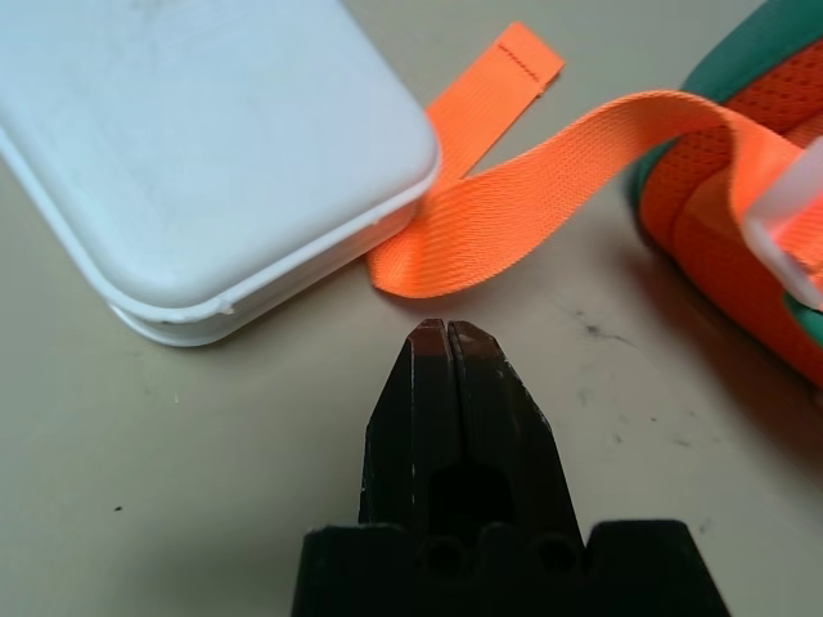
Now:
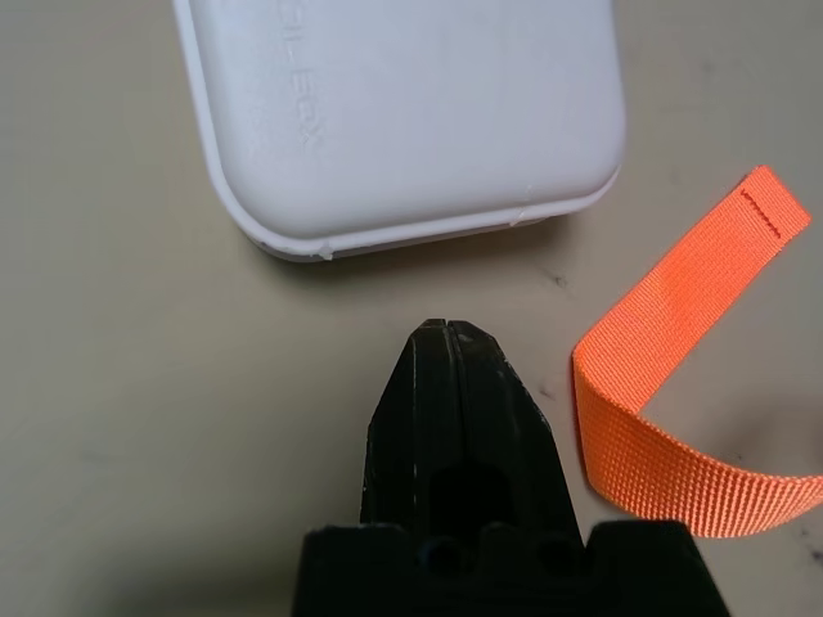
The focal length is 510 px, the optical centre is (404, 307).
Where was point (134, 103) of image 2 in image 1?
out of view
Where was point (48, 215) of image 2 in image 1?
out of view
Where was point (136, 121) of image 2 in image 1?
out of view
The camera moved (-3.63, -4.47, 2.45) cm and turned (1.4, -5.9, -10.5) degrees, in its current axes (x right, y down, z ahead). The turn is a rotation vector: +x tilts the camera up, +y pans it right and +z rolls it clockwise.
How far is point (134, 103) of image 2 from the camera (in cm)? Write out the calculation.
Same point in image 1: out of view, so can't triangulate
Depth ~ 11.5 cm
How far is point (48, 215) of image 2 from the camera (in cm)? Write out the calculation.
Same point in image 1: out of view, so can't triangulate
Depth ~ 10.5 cm
